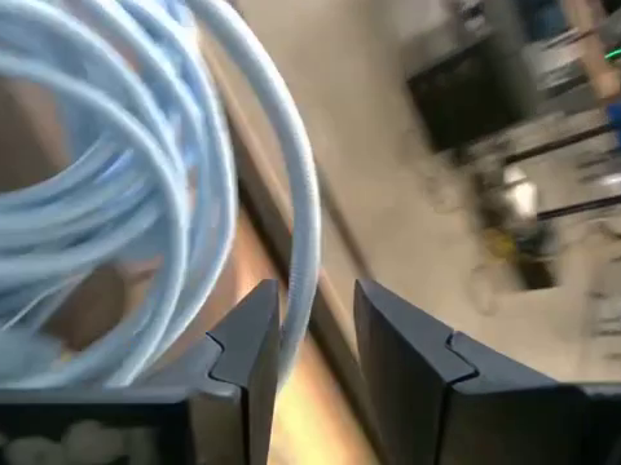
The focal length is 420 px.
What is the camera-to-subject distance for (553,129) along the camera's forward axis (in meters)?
3.138

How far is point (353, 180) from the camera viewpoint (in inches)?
84.55

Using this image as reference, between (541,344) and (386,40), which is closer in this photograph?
(386,40)

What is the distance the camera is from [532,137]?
128.27 inches

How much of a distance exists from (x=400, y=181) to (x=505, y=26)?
1.024 metres

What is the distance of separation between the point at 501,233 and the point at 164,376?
3.505 meters

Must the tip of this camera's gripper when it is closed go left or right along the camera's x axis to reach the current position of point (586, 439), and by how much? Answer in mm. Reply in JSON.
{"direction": "right", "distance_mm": 21}

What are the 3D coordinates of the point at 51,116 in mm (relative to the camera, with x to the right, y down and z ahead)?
(-132, -59, 205)

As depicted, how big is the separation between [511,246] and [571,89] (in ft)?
3.938

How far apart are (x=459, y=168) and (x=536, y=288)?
3.929 feet

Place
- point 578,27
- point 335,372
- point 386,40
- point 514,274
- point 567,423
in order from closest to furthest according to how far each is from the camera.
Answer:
point 567,423
point 335,372
point 578,27
point 386,40
point 514,274

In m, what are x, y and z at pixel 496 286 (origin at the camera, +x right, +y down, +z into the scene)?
(1.277, 0.371, 2.976)

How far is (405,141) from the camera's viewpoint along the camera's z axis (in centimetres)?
259.2

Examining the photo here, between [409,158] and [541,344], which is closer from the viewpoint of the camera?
[409,158]

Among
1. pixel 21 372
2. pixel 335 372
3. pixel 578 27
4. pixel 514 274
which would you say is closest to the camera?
pixel 21 372

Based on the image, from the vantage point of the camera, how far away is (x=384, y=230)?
223.7 cm

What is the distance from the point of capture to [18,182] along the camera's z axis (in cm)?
18.8

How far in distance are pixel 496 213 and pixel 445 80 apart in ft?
3.868

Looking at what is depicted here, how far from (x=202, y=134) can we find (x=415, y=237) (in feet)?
7.680

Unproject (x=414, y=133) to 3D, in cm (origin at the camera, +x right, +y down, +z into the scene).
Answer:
(65.0, -62.3, 268.9)

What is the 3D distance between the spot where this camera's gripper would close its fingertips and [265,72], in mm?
60

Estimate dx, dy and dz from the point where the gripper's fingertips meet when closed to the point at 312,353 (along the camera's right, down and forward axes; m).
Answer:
(-0.003, 0.066, 0.187)

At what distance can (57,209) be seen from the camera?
0.482 feet

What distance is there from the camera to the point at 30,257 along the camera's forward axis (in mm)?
149

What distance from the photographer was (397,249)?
227.2 centimetres

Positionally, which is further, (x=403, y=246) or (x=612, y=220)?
(x=612, y=220)

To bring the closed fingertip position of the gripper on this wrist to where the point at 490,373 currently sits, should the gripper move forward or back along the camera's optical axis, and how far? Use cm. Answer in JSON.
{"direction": "back", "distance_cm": 4.6}
